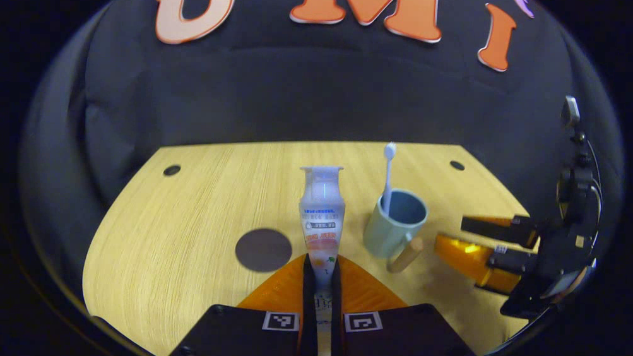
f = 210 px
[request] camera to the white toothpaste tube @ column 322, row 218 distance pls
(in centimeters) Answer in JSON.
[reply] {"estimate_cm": 11.2}
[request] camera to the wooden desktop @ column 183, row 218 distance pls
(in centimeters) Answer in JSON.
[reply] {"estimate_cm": 30.6}
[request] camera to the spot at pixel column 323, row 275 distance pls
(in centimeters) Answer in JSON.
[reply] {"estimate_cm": 11.0}
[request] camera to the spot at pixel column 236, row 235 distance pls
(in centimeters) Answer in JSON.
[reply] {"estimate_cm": 29.4}
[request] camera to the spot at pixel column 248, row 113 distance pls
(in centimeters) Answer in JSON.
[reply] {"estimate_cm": 53.2}
